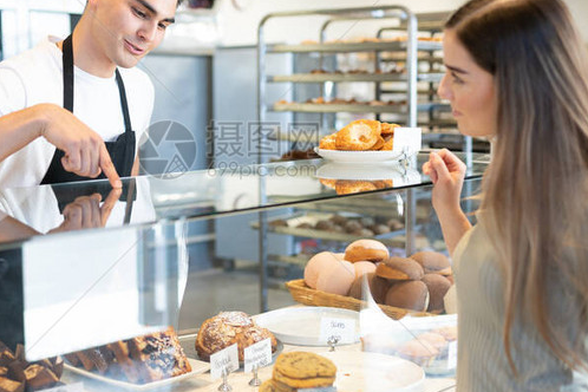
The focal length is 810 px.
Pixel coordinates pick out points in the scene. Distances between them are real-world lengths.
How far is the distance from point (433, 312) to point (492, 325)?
53 cm

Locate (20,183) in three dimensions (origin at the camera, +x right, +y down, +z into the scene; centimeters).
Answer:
(-66, -3, 191)

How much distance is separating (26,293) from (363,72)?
362 cm

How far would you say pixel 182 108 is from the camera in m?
6.09

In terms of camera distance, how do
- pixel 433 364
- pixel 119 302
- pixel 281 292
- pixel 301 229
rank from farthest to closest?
pixel 301 229
pixel 281 292
pixel 433 364
pixel 119 302

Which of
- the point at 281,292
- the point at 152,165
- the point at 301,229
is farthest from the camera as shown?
the point at 152,165

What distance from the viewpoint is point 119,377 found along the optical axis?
1.32 metres

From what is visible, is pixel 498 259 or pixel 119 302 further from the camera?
pixel 119 302

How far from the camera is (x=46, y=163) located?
1904 mm

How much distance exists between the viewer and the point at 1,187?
1882 millimetres

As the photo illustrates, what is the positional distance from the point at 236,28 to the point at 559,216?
261 inches

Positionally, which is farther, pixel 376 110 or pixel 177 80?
pixel 177 80

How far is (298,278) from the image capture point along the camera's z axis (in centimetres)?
203

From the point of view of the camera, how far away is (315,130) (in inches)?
204

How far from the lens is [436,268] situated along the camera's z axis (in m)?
1.83

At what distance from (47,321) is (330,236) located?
2109 mm

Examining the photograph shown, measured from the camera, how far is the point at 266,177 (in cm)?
176

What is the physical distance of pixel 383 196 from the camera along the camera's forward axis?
1.79 m

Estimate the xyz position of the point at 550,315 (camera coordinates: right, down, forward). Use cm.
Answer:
(35, 16, 117)

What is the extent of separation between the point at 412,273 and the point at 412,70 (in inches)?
104

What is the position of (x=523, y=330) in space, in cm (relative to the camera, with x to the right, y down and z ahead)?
(33, 19, 120)

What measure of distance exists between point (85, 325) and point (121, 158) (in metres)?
0.79

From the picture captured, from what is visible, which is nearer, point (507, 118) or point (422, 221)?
point (507, 118)
